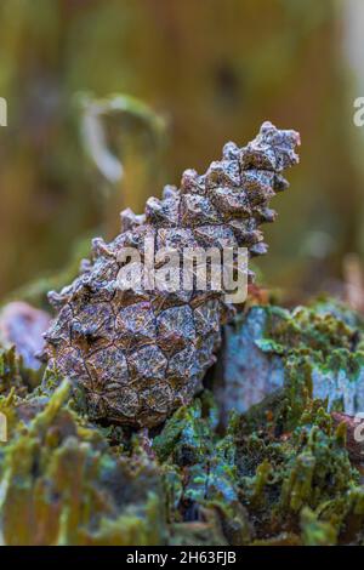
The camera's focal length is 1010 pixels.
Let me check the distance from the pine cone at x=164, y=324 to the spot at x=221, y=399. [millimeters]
23 mm

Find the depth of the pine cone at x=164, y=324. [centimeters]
12.7 cm

